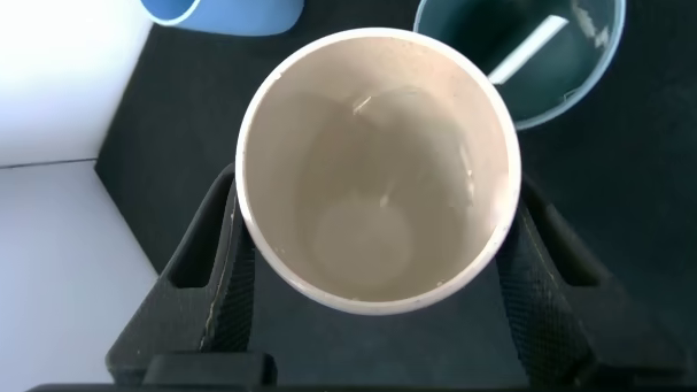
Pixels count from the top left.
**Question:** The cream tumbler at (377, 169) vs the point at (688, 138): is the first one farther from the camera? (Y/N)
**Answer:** N

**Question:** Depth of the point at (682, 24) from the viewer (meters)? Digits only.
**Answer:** 0.183

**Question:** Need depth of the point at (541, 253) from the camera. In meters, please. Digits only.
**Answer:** 0.086

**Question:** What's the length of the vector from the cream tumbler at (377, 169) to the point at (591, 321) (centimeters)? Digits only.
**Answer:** 8.3

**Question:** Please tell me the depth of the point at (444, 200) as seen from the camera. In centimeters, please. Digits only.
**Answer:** 12.7

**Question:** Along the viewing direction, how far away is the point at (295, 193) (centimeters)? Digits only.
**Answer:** 12.5

